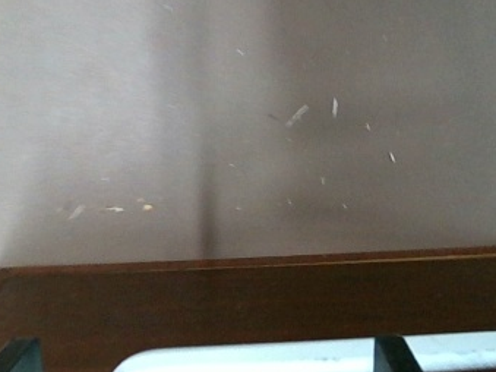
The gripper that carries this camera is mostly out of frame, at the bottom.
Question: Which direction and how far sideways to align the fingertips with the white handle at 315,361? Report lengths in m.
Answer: About 0.035 m to the right, I think.

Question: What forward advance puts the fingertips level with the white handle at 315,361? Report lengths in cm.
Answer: Still 3.0 cm.

